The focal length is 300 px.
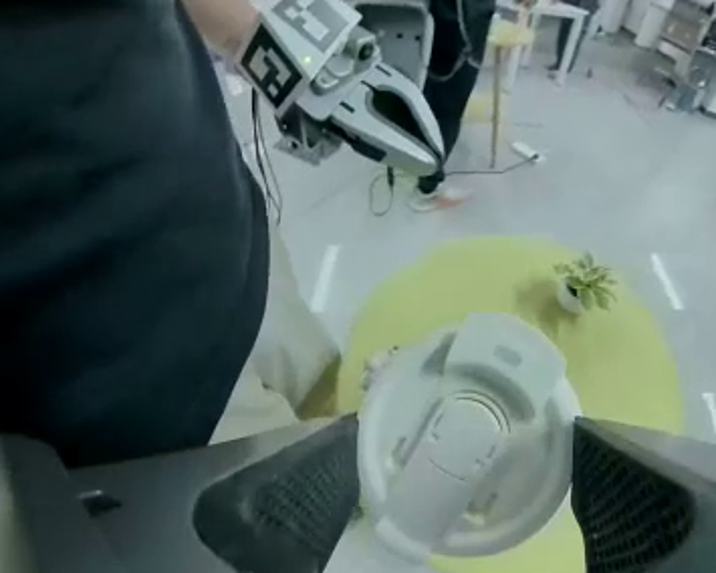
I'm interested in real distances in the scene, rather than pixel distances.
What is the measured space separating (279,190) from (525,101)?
201.8cm

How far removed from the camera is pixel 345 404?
40.0cm

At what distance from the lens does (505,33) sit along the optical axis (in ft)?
3.400

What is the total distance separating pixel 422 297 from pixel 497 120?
1.464 metres

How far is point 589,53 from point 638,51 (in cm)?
94.5

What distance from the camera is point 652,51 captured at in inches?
87.77

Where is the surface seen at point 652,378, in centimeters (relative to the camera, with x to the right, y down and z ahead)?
(42.0, 15.0, 30.3)

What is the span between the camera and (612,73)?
230.4cm

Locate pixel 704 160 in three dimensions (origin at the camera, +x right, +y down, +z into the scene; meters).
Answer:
(2.851, -1.116, 1.358)

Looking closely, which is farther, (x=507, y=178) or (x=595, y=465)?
(x=507, y=178)

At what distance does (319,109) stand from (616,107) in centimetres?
321.4

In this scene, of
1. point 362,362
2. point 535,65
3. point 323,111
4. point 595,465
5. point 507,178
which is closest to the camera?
point 595,465

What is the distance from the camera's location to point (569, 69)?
2346mm

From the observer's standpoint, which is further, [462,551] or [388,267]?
[388,267]

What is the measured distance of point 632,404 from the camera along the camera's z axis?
0.977 ft

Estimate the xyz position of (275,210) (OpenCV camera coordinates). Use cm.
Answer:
(-46.8, -40.9, 173.8)

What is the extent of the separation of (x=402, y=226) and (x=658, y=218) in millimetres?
1544

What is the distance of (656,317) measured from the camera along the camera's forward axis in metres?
0.933

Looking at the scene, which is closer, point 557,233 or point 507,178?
point 557,233

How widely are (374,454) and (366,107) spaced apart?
0.838 feet

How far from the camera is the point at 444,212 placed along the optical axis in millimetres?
1491

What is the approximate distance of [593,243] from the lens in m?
1.206

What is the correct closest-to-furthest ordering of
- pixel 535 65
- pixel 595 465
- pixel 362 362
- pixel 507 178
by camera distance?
pixel 595 465
pixel 362 362
pixel 507 178
pixel 535 65
